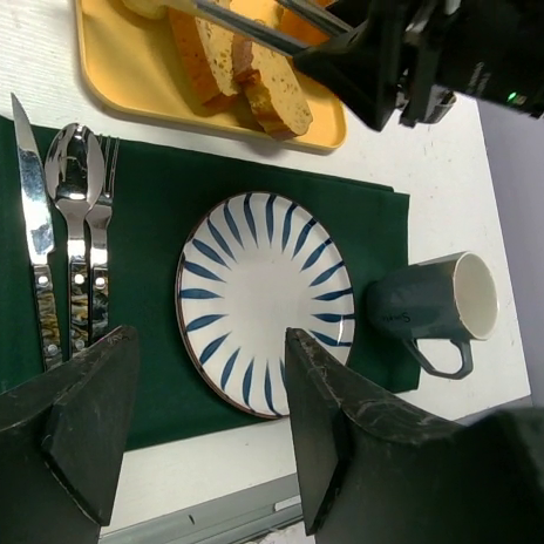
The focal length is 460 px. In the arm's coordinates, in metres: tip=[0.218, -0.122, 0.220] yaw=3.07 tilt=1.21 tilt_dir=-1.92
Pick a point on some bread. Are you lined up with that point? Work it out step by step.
Bread: pixel (203, 41)
Where the gripper would land if lowered vertically: (41, 368)
Gap right in the picture ≈ 0.087 m
Gap up in the picture ≈ 0.267 m
Picture right, in the arm's axes = (cos(yaw), sin(yaw)) = (cos(3.07), sin(3.07)) = (-0.997, 0.072)
Picture up, in the arm's axes = (-sin(yaw), cos(yaw)) = (-0.072, -0.997)
Move = gap right * picture right + gap up * picture up = 0.087 * (-0.997, 0.072) + 0.267 * (-0.072, -0.997) = (-0.106, -0.260) m
New position = tip + move = (0.218, -0.122) + (-0.106, -0.260) = (0.112, -0.382) m
Length of the move = sqrt((-0.106)^2 + (-0.260)^2) = 0.281 m
Lined up (within 0.02 m)? 0.281 >= 0.02, so no
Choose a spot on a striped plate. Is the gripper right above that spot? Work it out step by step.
Striped plate: pixel (263, 270)
Where the gripper would land if lowered vertically: (41, 368)
Gap right in the picture ≈ 0.182 m
Gap up in the picture ≈ 0.096 m
Picture right, in the arm's axes = (cos(yaw), sin(yaw)) = (cos(3.07), sin(3.07)) = (-0.997, 0.072)
Picture up, in the arm's axes = (-sin(yaw), cos(yaw)) = (-0.072, -0.997)
Move = gap right * picture right + gap up * picture up = 0.182 * (-0.997, 0.072) + 0.096 * (-0.072, -0.997) = (-0.188, -0.083) m
New position = tip + move = (0.218, -0.122) + (-0.188, -0.083) = (0.030, -0.205) m
Length of the move = sqrt((-0.188)^2 + (-0.083)^2) = 0.206 m
Lined up (within 0.02 m)? 0.206 >= 0.02, so no
